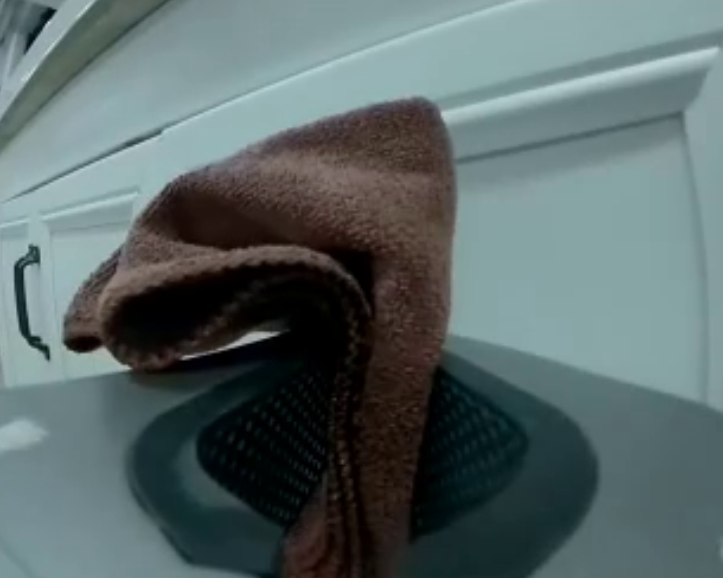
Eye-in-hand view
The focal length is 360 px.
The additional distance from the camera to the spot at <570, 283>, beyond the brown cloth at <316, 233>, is 3 cm.
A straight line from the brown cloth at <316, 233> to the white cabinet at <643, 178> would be 10 cm long.
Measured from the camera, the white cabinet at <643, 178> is 9 cm away.
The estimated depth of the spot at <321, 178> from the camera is 8 cm.
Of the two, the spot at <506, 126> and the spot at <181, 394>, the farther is the spot at <506, 126>.
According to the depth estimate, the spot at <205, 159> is 17 cm from the camera.
